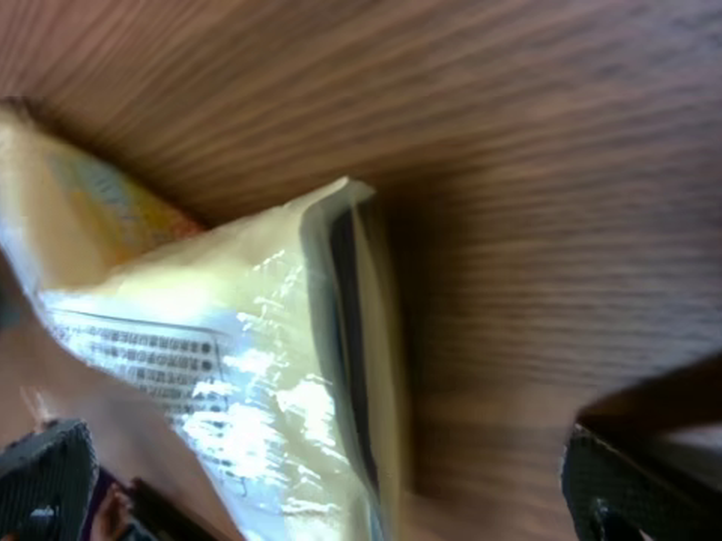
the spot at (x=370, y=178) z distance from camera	10 cm
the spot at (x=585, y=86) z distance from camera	7 cm
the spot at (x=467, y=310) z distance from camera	10 cm
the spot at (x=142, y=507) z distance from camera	45 cm
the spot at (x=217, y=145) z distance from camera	13 cm
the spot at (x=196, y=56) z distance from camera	12 cm
